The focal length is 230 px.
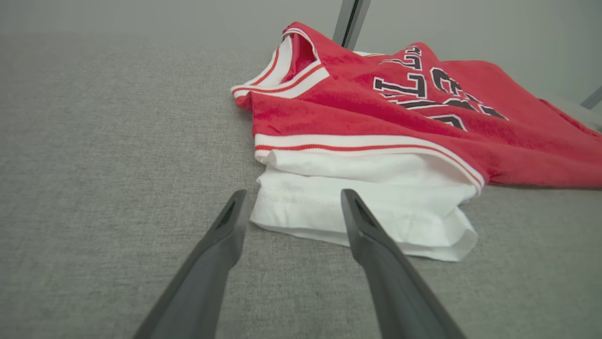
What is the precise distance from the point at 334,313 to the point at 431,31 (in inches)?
29.47

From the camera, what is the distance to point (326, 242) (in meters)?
0.122

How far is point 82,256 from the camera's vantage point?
9.7 cm

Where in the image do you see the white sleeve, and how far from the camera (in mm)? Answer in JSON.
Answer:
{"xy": [400, 207], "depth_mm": 130}

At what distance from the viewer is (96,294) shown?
0.296 ft

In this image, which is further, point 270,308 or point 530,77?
point 530,77

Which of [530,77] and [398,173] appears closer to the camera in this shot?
[398,173]

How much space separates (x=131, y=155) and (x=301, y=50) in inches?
7.66

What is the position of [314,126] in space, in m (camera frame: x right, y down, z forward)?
(0.008, -0.035, 0.151)

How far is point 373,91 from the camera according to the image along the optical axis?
0.214 meters

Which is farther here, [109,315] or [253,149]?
[253,149]

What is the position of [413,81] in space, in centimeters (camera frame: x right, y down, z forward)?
(11.4, -10.0, 23.2)

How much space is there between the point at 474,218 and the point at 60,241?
9.13 inches

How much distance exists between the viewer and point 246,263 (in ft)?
0.356

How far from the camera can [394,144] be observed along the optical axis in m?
0.149

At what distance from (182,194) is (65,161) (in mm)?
73

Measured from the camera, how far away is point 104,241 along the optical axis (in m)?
0.102

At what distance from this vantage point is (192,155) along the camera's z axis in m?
0.140
